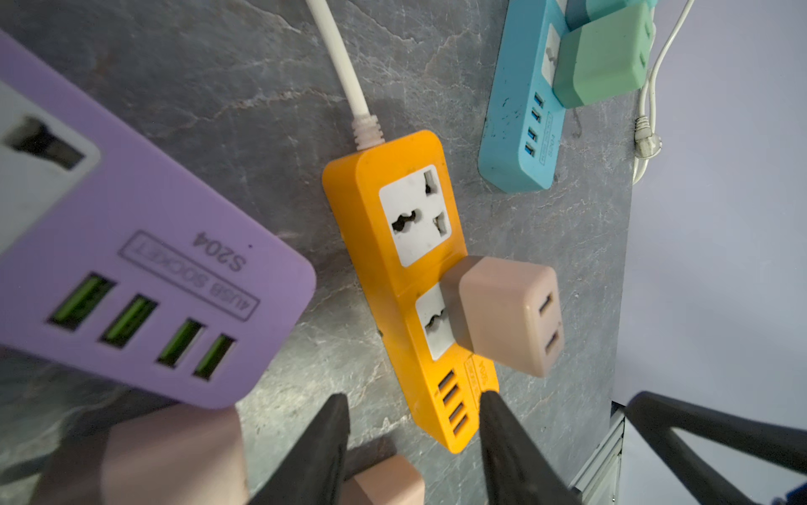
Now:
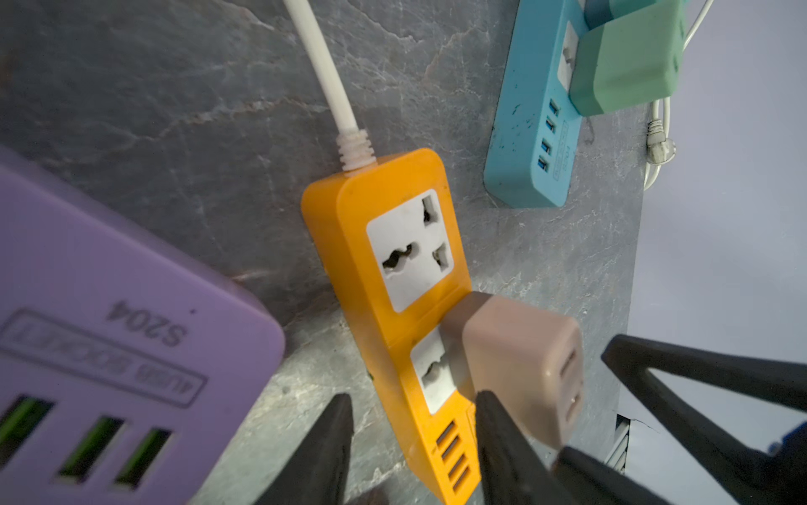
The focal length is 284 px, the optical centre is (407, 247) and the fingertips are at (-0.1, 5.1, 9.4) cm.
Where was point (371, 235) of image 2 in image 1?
[383, 199]
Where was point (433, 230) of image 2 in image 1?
[433, 200]
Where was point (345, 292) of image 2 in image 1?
[359, 251]
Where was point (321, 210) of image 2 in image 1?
[340, 180]
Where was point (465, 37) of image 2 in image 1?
[460, 39]
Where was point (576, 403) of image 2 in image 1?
[554, 340]
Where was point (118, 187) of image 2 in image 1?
[183, 157]
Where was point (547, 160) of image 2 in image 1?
[534, 147]
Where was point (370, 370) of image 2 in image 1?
[379, 327]
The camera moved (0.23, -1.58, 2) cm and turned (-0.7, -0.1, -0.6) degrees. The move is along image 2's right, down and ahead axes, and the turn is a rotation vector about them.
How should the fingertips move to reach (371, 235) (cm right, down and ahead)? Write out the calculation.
Same point in image 1: (383, 199)
Lens distortion: small
With the camera's turn undone = (383, 199) rotated by (0.7, 0.1, 0.6) degrees = (384, 195)
Shift in y = 195 − 235 = -40 px
Pixels from centre = 195 − 247 = -52 px
Depth = (focal length × move down − pixels from centre × move ahead) / shift = (284 × (-1.58) − (-52) × 2) / (-40) = (-448.72 − (-104)) / (-40) = -344.72 / (-40) = 8.6 cm
Right of the camera = (x − centre x) × depth / focal length = (371 − 407) × 8.6 / 284 = -1.1 cm
Down from the camera = (y − centre y) × depth / focal length = (235 − 247) × 8.6 / 284 = -0.4 cm
Offset = (right, down, depth) − fingertips = (-1.1, -0.4, 8.6) − (-0.1, 5.1, 9.4) = (-1.0, -5.5, -0.8) cm
Between the fingers? no
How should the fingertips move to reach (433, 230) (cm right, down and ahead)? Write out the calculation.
Same point in image 1: (433, 200)
Lens distortion: small
With the camera's turn undone = (433, 200) rotated by (0.7, 0.1, 0.6) degrees = (434, 197)
Shift in y = 197 − 230 = -33 px
Pixels from centre = 197 − 247 = -50 px
Depth = (focal length × move down − pixels from centre × move ahead) / shift = (284 × (-1.58) − (-50) × 2) / (-33) = (-448.72 − (-100)) / (-33) = -348.72 / (-33) = 10.6 cm
Right of the camera = (x − centre x) × depth / focal length = (433 − 407) × 10.6 / 284 = 1.0 cm
Down from the camera = (y − centre y) × depth / focal length = (230 − 247) × 10.6 / 284 = -0.6 cm
Offset = (right, down, depth) − fingertips = (1.0, -0.6, 10.6) − (-0.1, 5.1, 9.4) = (1.1, -5.7, 1.2) cm
Between the fingers? no
